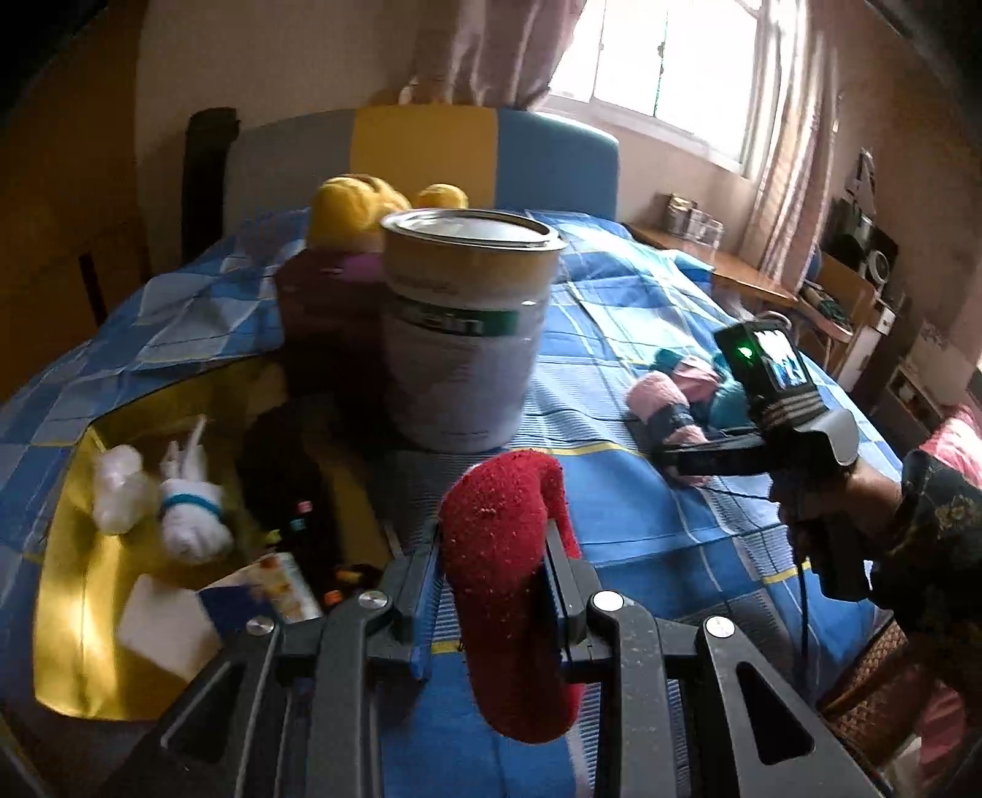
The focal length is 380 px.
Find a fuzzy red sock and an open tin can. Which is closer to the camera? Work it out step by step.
Fuzzy red sock: at (506, 589), depth ~ 9.0 cm
Open tin can: at (469, 325), depth ~ 22.1 cm
Comparison: 9.0 < 22.1
Closer to the camera: fuzzy red sock
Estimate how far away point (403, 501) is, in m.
0.25
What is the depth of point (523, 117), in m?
0.75
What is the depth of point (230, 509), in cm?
21.9
